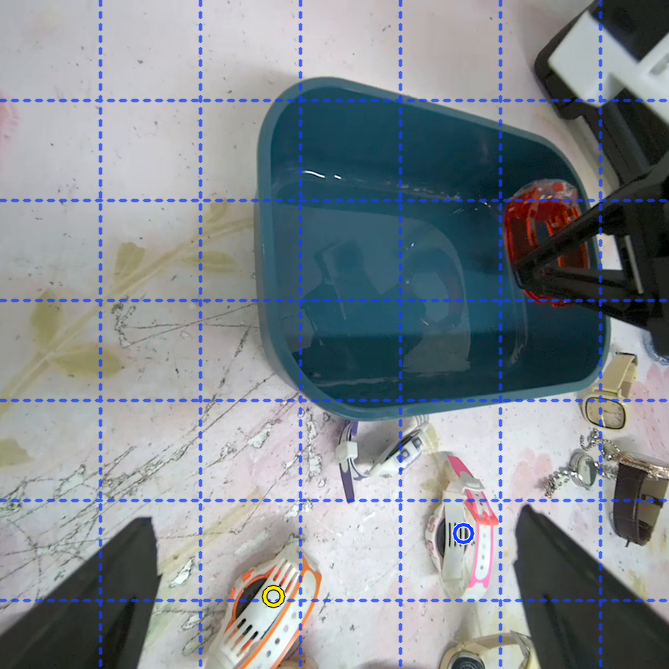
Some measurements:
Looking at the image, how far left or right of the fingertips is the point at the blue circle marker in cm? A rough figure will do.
right 8
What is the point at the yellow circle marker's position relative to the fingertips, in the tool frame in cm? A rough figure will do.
left 3; down 10; forward 5
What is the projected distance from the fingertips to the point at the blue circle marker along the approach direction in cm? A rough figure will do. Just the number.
9
